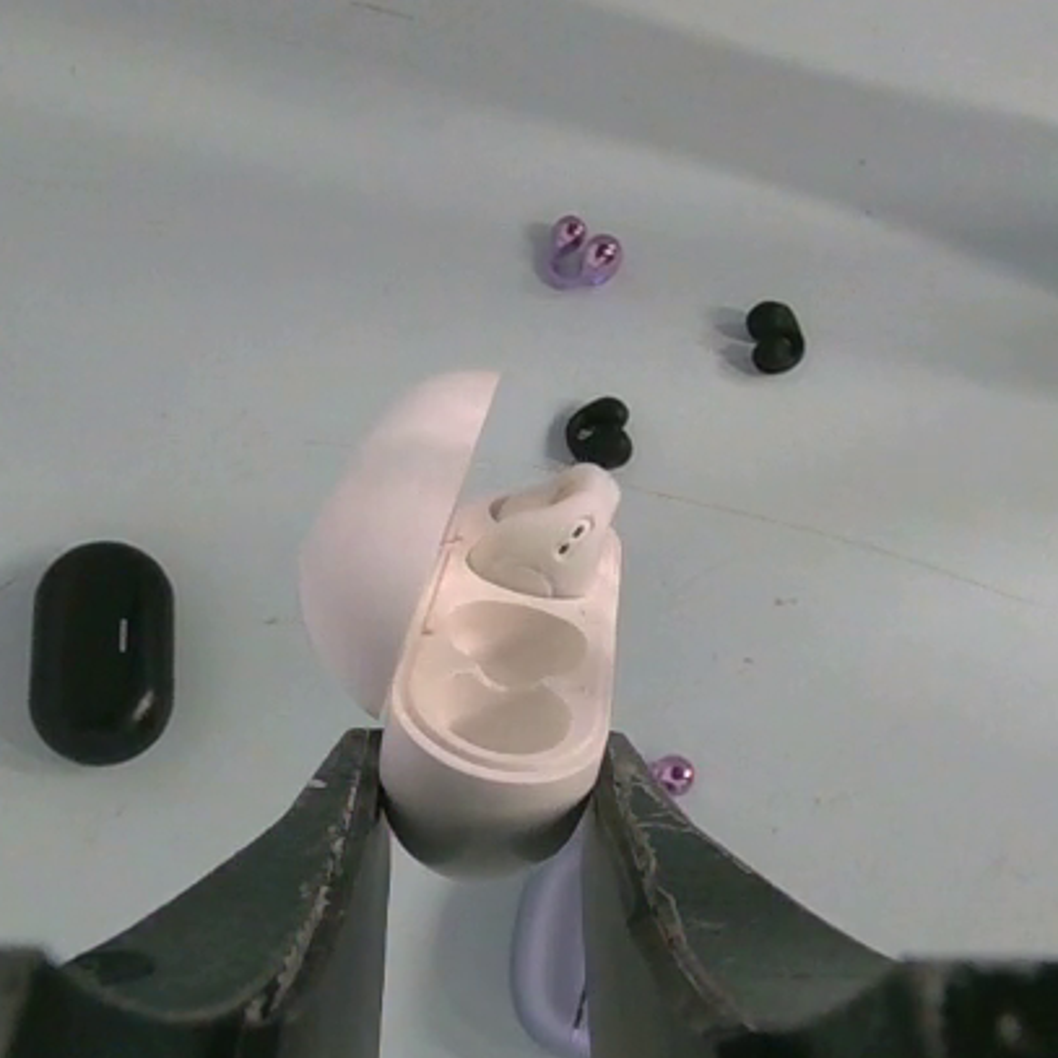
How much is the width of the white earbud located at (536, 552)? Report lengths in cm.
1.4 centimetres

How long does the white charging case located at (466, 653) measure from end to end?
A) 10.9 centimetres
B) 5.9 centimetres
B

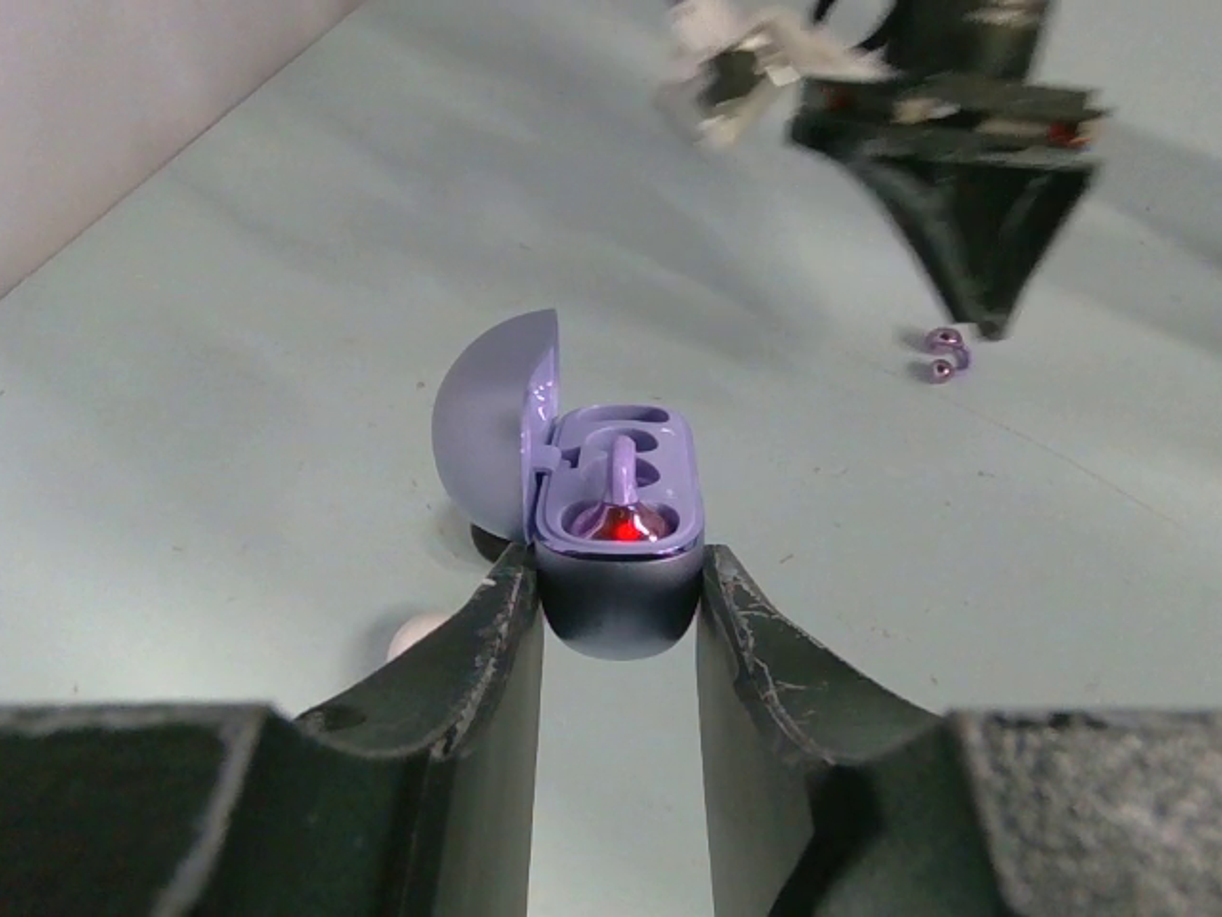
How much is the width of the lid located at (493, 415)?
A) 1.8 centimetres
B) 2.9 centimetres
A

